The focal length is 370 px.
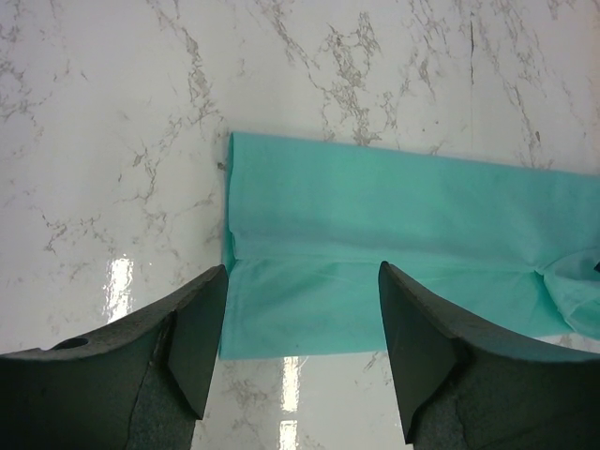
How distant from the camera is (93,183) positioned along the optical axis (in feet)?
1.00

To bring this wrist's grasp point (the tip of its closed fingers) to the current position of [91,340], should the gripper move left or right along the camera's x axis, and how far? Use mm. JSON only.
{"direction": "left", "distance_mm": 43}

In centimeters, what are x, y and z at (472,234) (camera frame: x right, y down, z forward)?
(19.7, 1.0, 43.1)

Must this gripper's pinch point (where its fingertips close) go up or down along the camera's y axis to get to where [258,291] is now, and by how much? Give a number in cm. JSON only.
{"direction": "down", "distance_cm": 4.1}

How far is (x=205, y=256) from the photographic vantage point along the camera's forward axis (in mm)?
328

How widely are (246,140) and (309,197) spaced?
3.25 inches

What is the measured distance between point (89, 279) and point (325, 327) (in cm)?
21.3

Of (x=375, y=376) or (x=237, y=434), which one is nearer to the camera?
(x=237, y=434)

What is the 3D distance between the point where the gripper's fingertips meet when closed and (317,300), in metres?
0.22

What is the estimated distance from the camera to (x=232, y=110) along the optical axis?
0.35 meters

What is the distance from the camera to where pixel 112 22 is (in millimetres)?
321

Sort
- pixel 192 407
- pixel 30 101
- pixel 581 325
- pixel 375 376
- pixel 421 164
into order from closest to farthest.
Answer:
pixel 192 407 → pixel 30 101 → pixel 375 376 → pixel 421 164 → pixel 581 325

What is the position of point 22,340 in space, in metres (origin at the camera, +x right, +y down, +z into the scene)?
(-0.215, 0.087, 0.277)

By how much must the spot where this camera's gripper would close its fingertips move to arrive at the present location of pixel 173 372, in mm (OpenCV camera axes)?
(-30, 17, -60)

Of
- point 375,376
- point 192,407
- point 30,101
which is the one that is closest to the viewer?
point 192,407

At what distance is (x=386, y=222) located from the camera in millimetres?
394

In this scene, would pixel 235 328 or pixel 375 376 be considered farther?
pixel 375 376

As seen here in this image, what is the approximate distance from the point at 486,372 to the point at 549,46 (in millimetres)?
613

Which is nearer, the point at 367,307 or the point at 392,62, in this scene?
the point at 367,307

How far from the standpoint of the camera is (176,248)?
32.1cm

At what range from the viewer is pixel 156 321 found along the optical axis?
8.7 cm

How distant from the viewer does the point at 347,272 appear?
373 millimetres

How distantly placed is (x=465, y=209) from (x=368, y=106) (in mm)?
166

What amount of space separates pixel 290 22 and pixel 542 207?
15.22 inches

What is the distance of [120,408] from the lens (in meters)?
0.07

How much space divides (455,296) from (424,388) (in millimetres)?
352

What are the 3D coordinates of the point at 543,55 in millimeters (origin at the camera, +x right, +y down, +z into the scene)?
(330, -237, 504)
